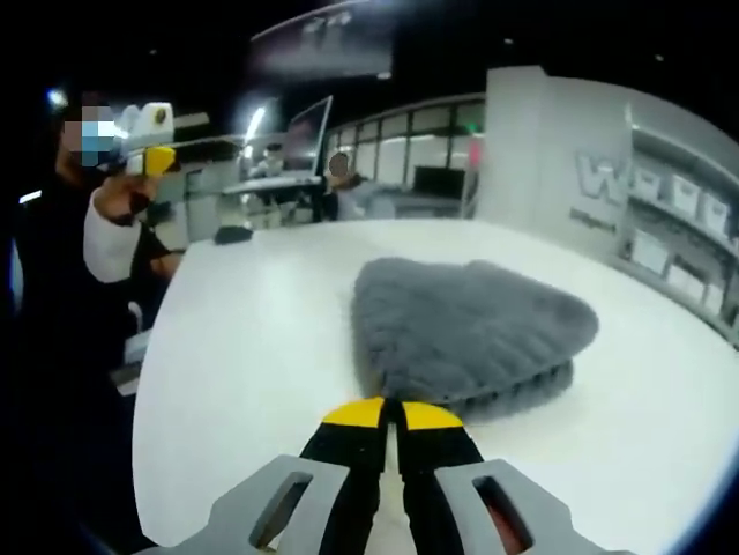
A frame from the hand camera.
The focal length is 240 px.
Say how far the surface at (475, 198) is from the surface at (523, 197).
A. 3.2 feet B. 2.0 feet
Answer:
B
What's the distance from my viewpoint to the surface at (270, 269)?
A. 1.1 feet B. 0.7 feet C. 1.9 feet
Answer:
A
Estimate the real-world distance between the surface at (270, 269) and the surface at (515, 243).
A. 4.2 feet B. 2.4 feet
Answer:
B
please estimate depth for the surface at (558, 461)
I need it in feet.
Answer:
0.3 feet
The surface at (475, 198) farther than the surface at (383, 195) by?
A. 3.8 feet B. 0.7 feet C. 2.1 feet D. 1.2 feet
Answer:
D
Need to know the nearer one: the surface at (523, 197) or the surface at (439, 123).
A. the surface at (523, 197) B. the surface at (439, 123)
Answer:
A
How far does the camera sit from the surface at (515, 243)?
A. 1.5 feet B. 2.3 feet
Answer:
B
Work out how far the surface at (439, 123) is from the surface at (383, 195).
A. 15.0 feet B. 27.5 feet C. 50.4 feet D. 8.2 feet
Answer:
D
